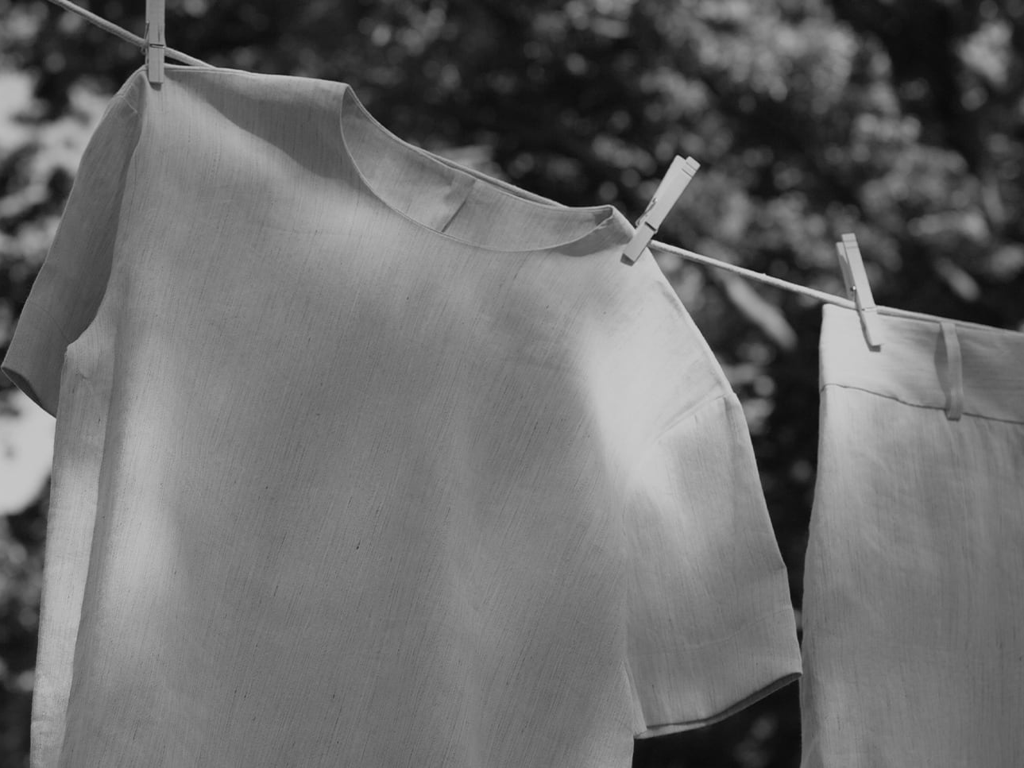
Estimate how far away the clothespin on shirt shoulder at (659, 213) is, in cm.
217.2
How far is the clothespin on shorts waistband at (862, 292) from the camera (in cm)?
235.4
